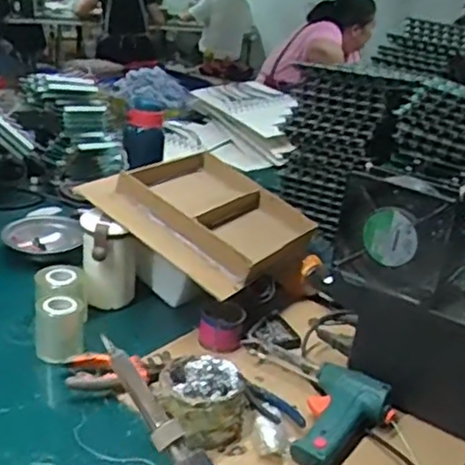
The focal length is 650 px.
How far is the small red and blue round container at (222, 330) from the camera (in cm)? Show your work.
Edges: (222, 302), (222, 353)
True size ≈ 6.4 cm
Size in pixels = 353 − 302 = 51 px
Distance = focal length × true size ÷ size in pixels = 650 × 6.4 ÷ 51 = 81.6 cm
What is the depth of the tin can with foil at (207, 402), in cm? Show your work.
Edges: (205, 354), (205, 450)
True size ≈ 9.8 cm
Size in pixels = 450 − 354 = 96 px
Distance = focal length × true size ÷ size in pixels = 650 × 9.8 ÷ 96 = 66.4 cm
